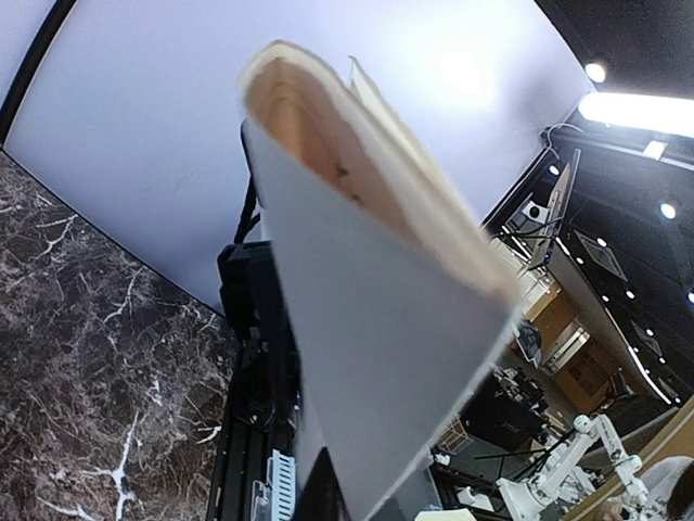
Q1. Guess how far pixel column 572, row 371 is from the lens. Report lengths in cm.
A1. 503.5 centimetres

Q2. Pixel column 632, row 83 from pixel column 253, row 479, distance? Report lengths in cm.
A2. 324.3 centimetres

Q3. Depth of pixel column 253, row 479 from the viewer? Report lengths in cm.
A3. 7.3 centimetres

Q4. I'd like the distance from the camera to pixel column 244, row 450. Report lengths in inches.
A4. 18.6 inches

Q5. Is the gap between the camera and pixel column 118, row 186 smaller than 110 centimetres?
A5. Yes

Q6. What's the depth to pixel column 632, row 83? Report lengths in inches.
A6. 77.2 inches

